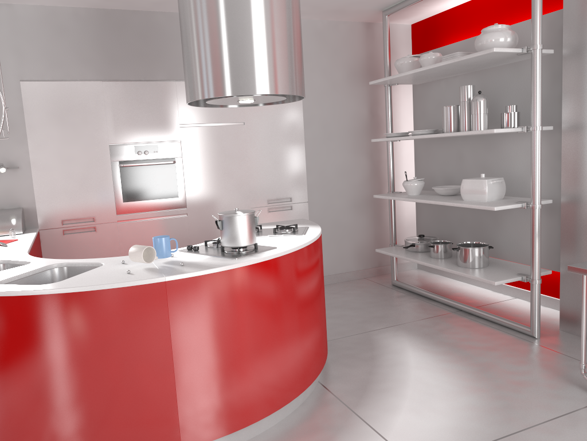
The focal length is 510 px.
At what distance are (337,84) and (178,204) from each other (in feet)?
6.44

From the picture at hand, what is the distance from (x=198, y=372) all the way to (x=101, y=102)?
2789 millimetres

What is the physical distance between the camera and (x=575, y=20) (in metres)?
3.25

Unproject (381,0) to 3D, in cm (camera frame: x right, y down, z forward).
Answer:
(75, -188, 436)

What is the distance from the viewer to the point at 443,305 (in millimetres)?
4306

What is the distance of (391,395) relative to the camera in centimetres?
281

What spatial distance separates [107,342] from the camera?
6.86ft

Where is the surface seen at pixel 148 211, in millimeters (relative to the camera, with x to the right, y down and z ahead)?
(-1264, -77, 4420)

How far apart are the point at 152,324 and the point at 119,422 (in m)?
0.44

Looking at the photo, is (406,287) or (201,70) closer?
(201,70)

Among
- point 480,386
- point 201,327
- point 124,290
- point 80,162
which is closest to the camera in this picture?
point 124,290

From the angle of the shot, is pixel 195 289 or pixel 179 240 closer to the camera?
pixel 195 289

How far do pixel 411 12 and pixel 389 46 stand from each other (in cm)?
46

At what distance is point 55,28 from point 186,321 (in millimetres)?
2996

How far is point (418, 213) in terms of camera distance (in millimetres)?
5061

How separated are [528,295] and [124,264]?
3.36 metres

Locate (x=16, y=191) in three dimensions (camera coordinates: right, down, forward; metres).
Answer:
(-2.18, -0.23, 3.99)

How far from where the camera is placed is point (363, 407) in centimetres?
270

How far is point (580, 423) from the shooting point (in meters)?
2.43

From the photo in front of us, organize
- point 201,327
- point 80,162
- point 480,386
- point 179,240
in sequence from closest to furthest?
point 201,327 < point 480,386 < point 80,162 < point 179,240

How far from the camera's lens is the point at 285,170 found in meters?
4.90

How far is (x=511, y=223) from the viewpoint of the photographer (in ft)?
13.1

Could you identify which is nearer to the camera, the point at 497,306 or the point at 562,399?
the point at 562,399
